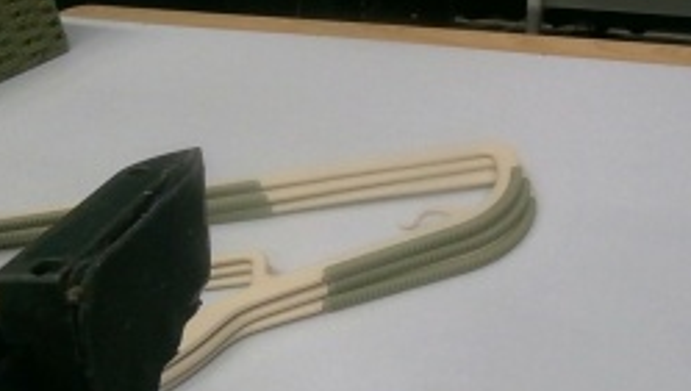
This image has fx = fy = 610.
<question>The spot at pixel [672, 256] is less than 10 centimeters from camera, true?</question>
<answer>Nope.</answer>
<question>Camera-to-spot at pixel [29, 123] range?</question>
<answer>44.0 centimeters.</answer>
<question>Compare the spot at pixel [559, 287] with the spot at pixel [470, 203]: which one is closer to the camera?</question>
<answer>The spot at pixel [559, 287].</answer>
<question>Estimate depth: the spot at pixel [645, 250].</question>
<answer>26.5 centimeters.</answer>
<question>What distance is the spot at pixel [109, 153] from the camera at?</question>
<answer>39.2 centimeters.</answer>
